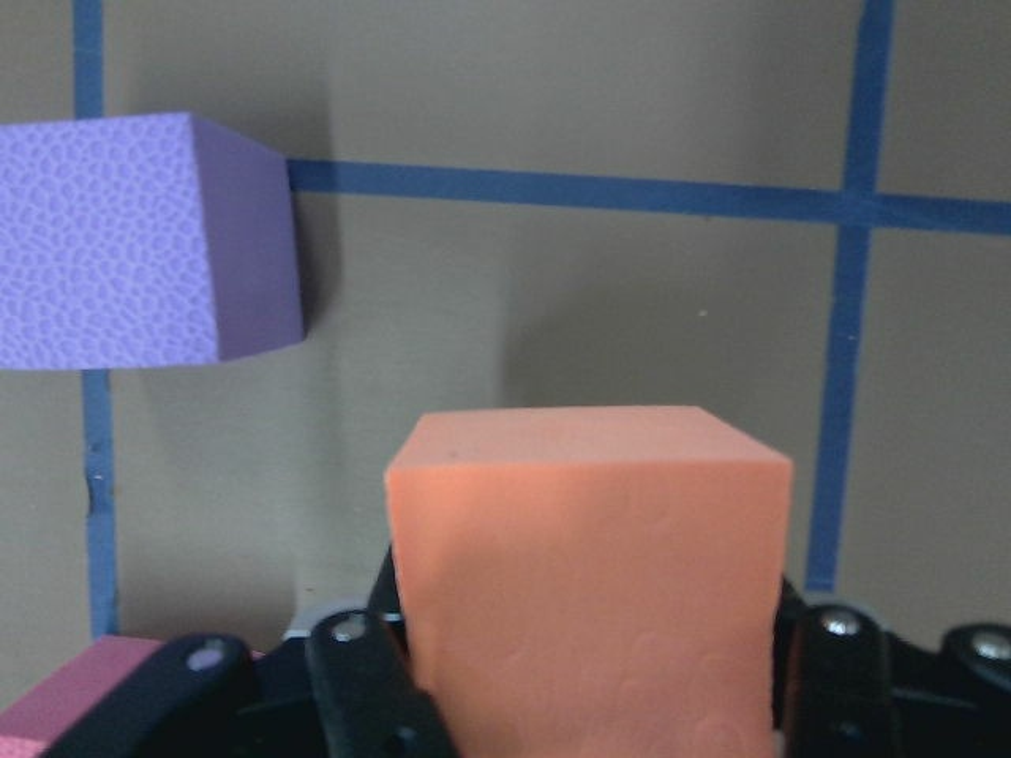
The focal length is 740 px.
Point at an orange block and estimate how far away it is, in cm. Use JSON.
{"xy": [588, 553], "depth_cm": 12.2}
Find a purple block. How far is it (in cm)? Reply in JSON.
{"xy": [149, 236], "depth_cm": 17.3}
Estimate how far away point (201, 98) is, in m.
0.23
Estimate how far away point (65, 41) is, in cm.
23.2
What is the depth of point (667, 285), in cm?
22.8
